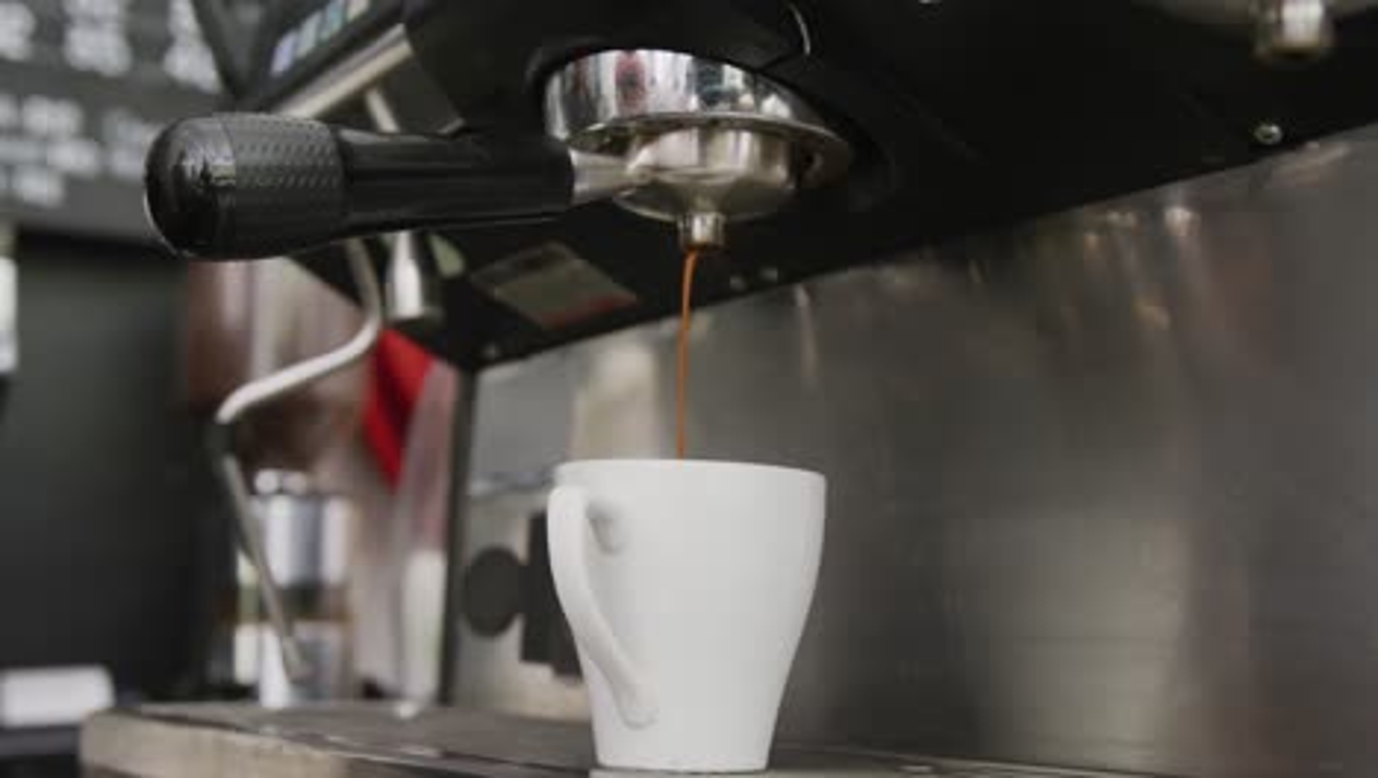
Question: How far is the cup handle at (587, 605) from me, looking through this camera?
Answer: around 689 mm

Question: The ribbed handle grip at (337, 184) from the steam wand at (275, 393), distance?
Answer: around 337 mm

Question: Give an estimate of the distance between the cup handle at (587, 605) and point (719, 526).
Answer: around 45 mm

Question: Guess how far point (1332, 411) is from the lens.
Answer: around 717 mm

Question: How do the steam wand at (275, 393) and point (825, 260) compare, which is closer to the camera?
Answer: point (825, 260)

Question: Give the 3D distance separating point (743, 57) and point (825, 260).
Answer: around 155 mm

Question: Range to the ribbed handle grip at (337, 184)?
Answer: around 693 mm

